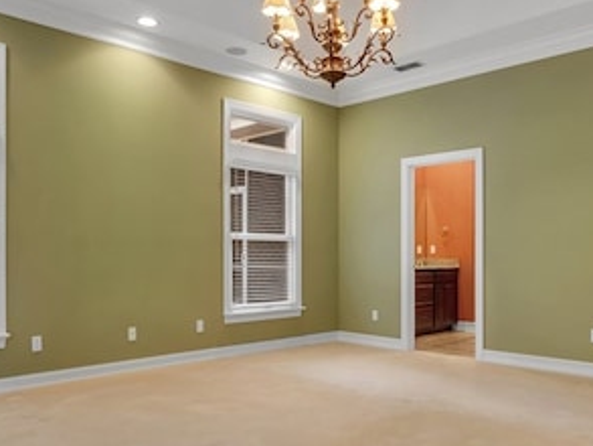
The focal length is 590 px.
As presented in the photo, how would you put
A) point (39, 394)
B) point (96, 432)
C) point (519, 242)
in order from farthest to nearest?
point (519, 242) → point (39, 394) → point (96, 432)

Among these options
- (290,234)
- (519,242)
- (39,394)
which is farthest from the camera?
(290,234)

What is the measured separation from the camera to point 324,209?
737cm

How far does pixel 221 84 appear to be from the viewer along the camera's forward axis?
642cm

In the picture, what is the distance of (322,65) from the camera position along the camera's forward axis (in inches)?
162

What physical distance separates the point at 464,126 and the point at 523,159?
78 cm

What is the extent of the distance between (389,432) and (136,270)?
121 inches

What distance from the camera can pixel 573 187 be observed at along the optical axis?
17.5 ft

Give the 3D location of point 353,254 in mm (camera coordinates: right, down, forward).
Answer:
(721, 405, 7311)

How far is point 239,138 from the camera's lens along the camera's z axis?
687cm

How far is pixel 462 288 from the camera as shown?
853cm

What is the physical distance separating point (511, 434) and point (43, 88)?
4518 mm

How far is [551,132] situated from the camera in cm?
551

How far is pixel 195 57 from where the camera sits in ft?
20.1

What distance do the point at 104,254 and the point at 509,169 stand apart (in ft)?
13.0

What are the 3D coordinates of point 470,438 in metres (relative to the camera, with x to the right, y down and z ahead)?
(1.05, 1.29, 3.40)

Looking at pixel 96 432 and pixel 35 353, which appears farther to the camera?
pixel 35 353

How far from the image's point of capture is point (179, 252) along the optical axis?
5973mm

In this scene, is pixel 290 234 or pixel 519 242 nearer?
pixel 519 242

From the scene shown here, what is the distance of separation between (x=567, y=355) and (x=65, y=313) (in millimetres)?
4512

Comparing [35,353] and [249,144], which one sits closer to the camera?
[35,353]

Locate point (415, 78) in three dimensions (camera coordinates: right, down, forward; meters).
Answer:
(1.34, -1.59, 6.62)

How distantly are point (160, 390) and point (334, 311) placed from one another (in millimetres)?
3113
